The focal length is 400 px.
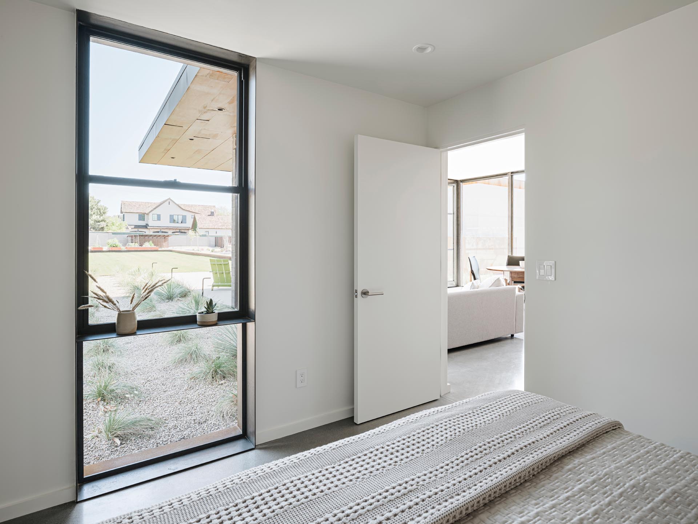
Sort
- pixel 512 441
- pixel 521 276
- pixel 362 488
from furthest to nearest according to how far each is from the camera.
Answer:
pixel 521 276 > pixel 512 441 > pixel 362 488

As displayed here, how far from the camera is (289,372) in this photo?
8.73 ft

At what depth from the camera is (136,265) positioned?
7.41ft

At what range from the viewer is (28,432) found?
189 centimetres

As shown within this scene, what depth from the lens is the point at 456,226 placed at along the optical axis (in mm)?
8180

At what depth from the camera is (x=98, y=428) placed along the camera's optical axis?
2189mm

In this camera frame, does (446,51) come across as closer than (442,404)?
Yes

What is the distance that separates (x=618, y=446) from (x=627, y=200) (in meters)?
1.39

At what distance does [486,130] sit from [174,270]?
7.61ft

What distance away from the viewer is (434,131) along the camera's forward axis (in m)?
3.33

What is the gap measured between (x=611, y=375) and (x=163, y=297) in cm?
258

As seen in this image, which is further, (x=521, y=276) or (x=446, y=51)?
(x=521, y=276)

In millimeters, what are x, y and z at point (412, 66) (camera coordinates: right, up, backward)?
(407, 1250, -2541)

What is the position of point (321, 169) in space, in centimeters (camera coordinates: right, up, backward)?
(-19, 64, -278)

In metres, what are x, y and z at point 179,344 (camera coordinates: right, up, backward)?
(-1.04, -0.51, -2.44)

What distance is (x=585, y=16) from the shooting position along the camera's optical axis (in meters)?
1.97

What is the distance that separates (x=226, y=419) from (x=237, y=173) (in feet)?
5.32

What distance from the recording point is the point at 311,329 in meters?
2.76

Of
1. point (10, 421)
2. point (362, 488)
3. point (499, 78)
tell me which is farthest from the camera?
point (499, 78)

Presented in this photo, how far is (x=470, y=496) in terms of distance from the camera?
0.98 metres

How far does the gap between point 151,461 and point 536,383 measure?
7.81 ft

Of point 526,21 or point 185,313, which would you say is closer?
point 526,21

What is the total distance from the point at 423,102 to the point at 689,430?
270cm
